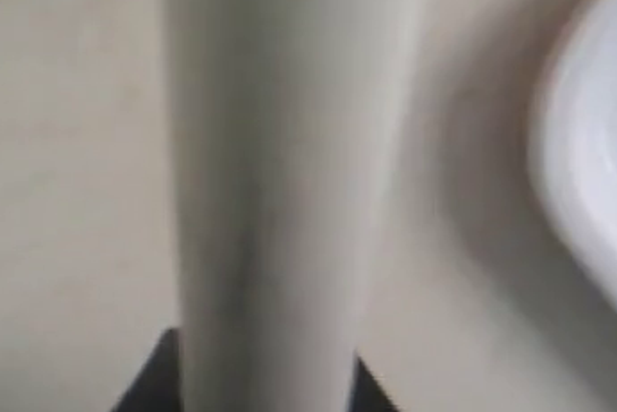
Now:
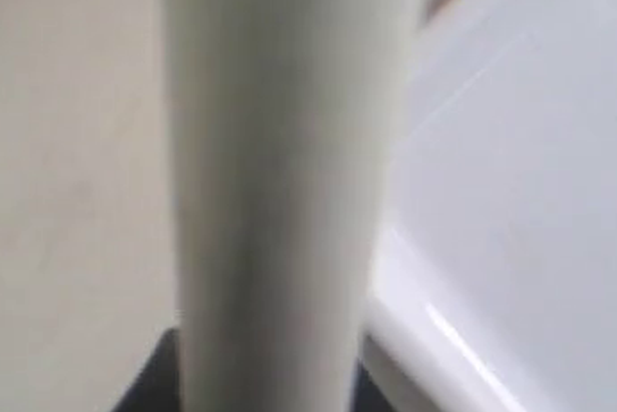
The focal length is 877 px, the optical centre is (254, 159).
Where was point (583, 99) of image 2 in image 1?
out of view
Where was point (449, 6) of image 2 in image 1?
out of view
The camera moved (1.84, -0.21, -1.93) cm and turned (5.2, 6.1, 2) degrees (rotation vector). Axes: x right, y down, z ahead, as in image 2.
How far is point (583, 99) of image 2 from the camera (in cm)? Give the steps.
Same point in image 1: out of view, so can't triangulate
Depth ≈ 18.4 cm
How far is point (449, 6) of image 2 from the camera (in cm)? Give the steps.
Same point in image 1: out of view, so can't triangulate
Depth ≈ 16.8 cm
